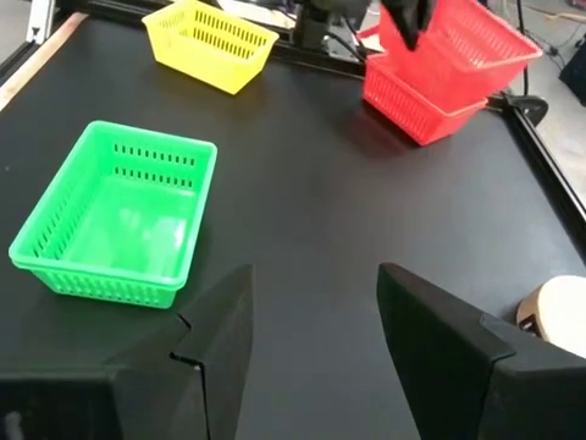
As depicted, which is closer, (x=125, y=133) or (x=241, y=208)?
(x=125, y=133)

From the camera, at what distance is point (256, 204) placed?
0.410 meters

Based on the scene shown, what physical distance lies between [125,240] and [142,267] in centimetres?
3.2

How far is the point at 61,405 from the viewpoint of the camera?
34 mm

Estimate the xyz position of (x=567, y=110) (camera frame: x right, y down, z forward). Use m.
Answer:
(2.029, -0.810, 2.940)

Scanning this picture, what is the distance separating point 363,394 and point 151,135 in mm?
277

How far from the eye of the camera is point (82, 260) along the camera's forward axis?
1.038 ft

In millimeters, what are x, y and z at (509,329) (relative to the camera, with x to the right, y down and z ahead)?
(39, 20, 71)

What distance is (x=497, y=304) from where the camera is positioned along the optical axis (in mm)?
394

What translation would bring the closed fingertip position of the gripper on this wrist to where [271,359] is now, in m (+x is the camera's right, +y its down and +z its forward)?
(-0.026, 0.088, 0.196)

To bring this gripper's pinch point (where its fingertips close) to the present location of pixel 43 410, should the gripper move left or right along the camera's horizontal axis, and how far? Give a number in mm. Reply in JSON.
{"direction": "left", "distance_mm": 31}

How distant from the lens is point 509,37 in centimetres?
47.8

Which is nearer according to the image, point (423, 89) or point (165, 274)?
point (165, 274)

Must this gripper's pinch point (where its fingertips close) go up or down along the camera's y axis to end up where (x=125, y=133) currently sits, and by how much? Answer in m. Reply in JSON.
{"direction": "up", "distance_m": 0.094}

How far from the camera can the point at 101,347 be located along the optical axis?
0.282 meters

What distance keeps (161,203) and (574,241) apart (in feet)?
1.592

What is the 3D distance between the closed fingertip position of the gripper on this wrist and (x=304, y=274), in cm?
25.8

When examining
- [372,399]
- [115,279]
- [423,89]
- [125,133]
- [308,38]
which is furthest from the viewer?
[308,38]

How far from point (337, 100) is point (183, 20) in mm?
249

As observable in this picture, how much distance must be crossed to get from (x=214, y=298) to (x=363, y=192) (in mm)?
394

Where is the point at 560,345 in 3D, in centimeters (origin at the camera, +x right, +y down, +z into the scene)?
(23.0, 10.7, 34.1)

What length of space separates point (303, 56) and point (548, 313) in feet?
1.602

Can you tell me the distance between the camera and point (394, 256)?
40.7 cm

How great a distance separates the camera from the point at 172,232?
0.356 metres

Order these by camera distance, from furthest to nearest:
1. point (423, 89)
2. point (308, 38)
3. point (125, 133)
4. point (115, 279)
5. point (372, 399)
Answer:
point (308, 38) → point (423, 89) → point (125, 133) → point (372, 399) → point (115, 279)

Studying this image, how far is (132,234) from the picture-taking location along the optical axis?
345 millimetres

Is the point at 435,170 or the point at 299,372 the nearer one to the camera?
the point at 299,372
